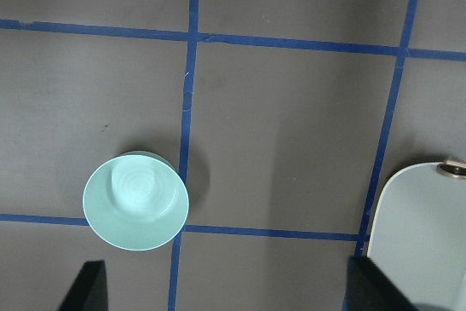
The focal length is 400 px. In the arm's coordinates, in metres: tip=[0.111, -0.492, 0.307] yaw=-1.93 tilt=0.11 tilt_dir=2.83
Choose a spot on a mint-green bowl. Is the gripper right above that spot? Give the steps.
Mint-green bowl: at (135, 200)
Spot straight below the gripper: (205, 119)
Offset right in the picture ≈ -0.088 m
Offset up in the picture ≈ -0.100 m
Picture right, in the arm's axes = (cos(yaw), sin(yaw)) = (cos(-1.93), sin(-1.93)) = (-0.352, -0.936)
Picture up, in the arm's axes = (-sin(yaw), cos(yaw)) = (0.936, -0.352)
Move = offset right · picture right + offset up · picture up = -0.088 · (-0.352, -0.936) + (-0.100) · (0.936, -0.352) = (-0.063, 0.118) m
Goal = tip + move = (0.111, -0.492) + (-0.063, 0.118) = (0.048, -0.374) m
Length of the move = √((-0.063)² + 0.118²) = 0.134 m
Lined up (within 0.02 m)? 0.134 ≥ 0.02, so no
